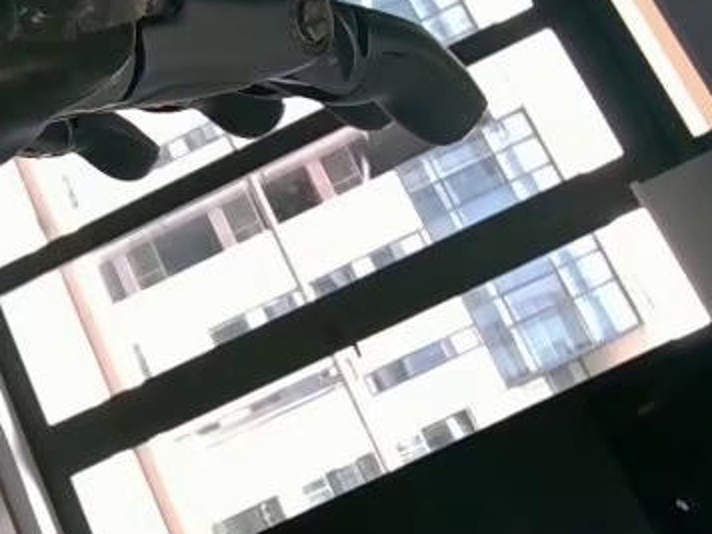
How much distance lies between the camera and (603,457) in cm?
34.3

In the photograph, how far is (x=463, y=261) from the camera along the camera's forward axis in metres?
1.955

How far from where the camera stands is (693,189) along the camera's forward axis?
178.9 cm

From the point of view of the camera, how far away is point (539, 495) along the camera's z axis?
0.341 m

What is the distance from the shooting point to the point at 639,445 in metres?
0.344
